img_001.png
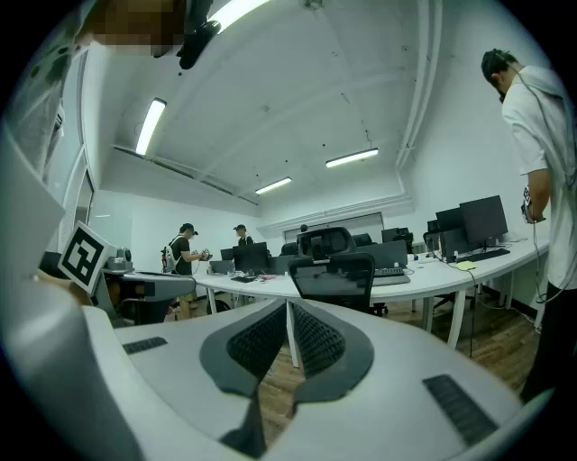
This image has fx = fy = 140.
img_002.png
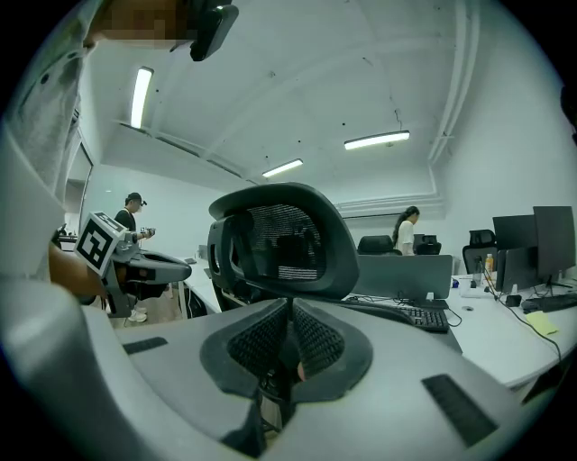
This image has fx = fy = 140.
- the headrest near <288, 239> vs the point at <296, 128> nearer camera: The headrest near <288, 239>.
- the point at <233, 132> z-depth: 8.4ft.
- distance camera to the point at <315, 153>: 11.0ft.
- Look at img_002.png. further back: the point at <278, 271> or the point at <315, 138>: The point at <315, 138>.
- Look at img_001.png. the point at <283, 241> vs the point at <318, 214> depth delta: 2.6ft.
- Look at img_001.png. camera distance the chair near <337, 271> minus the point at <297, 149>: -8.1ft.
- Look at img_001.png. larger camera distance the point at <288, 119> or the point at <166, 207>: The point at <166, 207>.
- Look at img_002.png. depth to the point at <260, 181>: 15.7ft.
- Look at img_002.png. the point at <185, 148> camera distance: 9.2ft.
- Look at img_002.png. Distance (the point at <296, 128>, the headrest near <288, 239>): 10.7ft.
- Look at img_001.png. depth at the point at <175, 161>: 8.9ft.
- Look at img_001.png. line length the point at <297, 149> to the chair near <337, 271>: 11.1ft.
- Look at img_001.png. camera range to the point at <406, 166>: 9.4ft.
